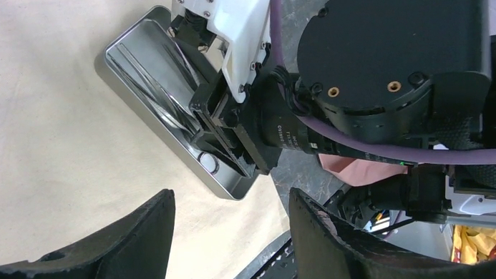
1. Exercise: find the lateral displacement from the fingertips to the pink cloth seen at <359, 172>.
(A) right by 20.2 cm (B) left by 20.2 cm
A
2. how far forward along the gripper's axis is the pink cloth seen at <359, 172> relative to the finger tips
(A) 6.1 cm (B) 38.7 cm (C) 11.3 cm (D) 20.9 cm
D
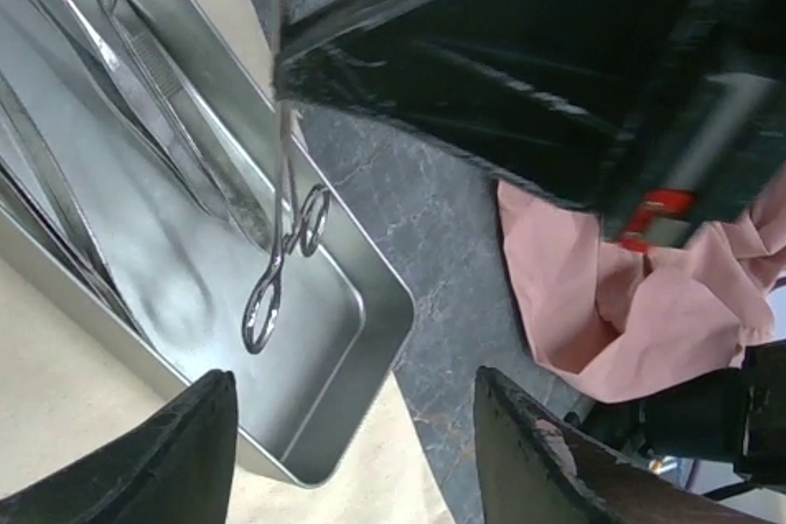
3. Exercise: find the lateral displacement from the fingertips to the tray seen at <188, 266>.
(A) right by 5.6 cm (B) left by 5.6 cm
B
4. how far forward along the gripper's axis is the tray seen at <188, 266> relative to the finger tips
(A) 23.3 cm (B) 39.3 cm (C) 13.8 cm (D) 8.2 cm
D
